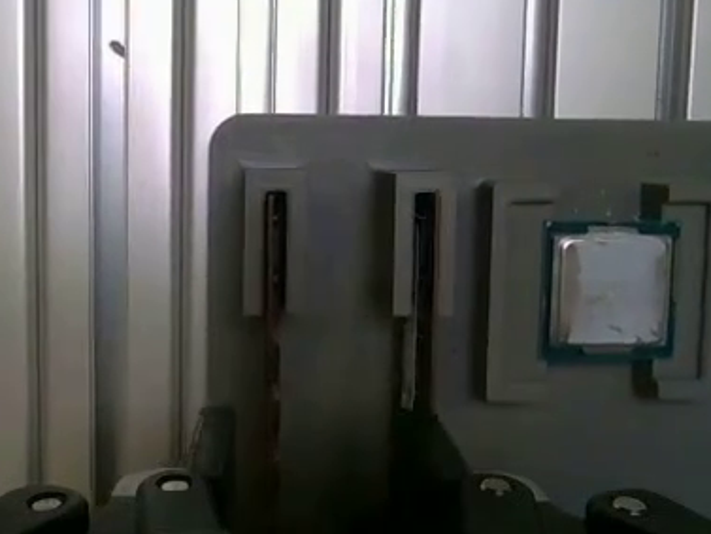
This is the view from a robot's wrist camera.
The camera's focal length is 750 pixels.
(1) How wide does the hand have to open to take the square silver processor?
[A] 1.5 cm
[B] 3.2 cm
Solution: B
(2) What's the distance from my viewpoint to the square silver processor?
[A] 4.7 cm
[B] 9.5 cm
[C] 19.3 cm
[D] 2.3 cm
Solution: C
